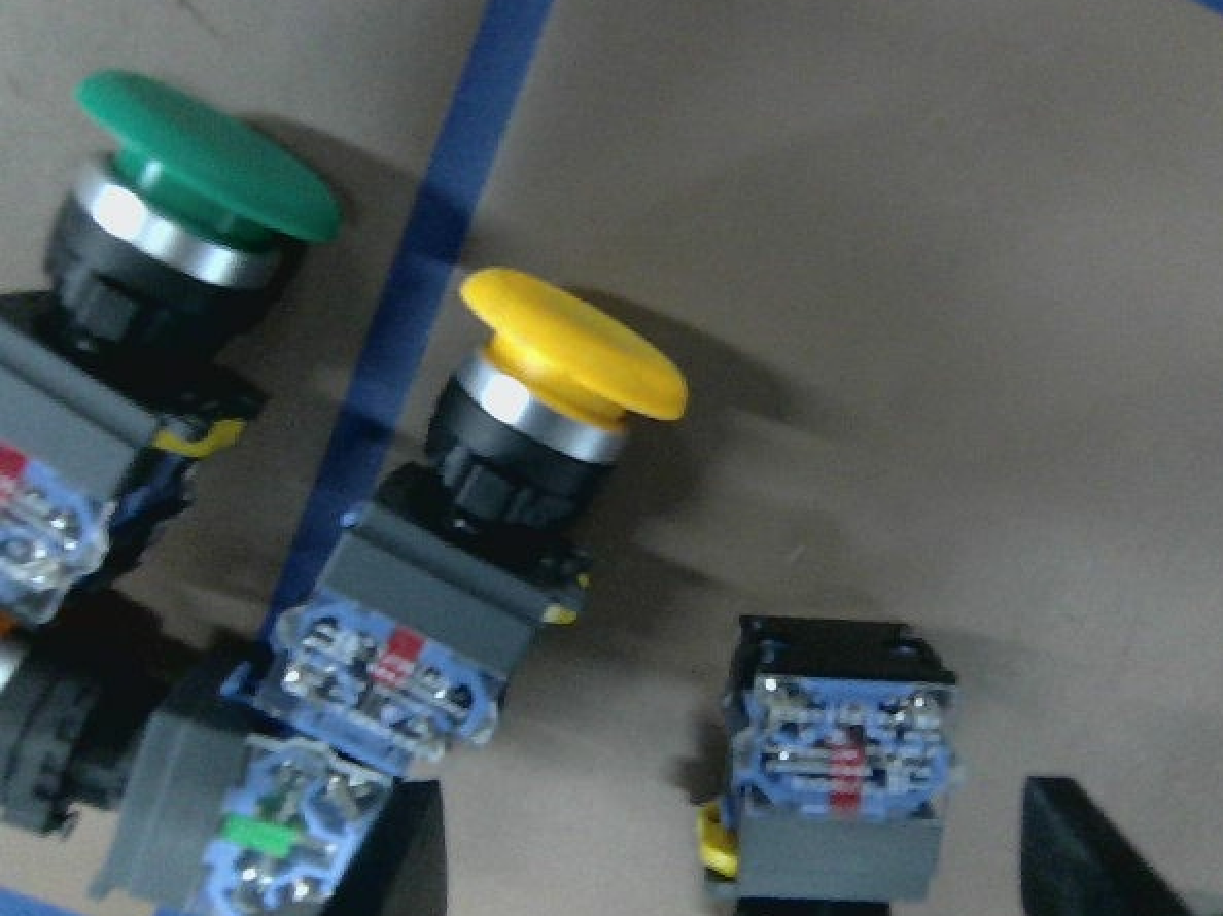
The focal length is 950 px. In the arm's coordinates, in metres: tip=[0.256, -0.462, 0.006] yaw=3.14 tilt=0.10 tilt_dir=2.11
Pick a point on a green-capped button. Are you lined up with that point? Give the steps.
Green-capped button: pixel (190, 157)
Where the gripper would land: (733, 775)
Offset right in the picture ≈ -0.081 m
Offset up in the picture ≈ 0.103 m
Picture right, in the arm's axes = (cos(yaw), sin(yaw)) = (cos(3.14), sin(3.14)) = (-1.000, 0.002)
Picture up, in the arm's axes = (-sin(yaw), cos(yaw)) = (-0.002, -1.000)
Move = offset right * picture right + offset up * picture up = -0.081 * (-1.000, 0.002) + 0.103 * (-0.002, -1.000) = (0.081, -0.103) m
Goal = tip + move = (0.256, -0.462) + (0.081, -0.103) = (0.337, -0.565) m
Distance to move = sqrt(0.081^2 + (-0.103)^2) = 0.131 m
Lined up (within 0.02 m)? 0.131 >= 0.02, so no
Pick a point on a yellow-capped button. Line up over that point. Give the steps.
Yellow-capped button: pixel (591, 369)
Where the gripper would land: (733, 775)
Offset right in the picture ≈ -0.023 m
Offset up in the picture ≈ 0.072 m
Picture right, in the arm's axes = (cos(yaw), sin(yaw)) = (cos(3.14), sin(3.14)) = (-1.000, 0.002)
Picture up, in the arm's axes = (-sin(yaw), cos(yaw)) = (-0.002, -1.000)
Move = offset right * picture right + offset up * picture up = -0.023 * (-1.000, 0.002) + 0.072 * (-0.002, -1.000) = (0.023, -0.072) m
Goal = tip + move = (0.256, -0.462) + (0.023, -0.072) = (0.279, -0.534) m
Distance to move = sqrt(0.023^2 + (-0.072)^2) = 0.076 m
Lined up already (within 0.02 m)? 0.076 >= 0.02, so no
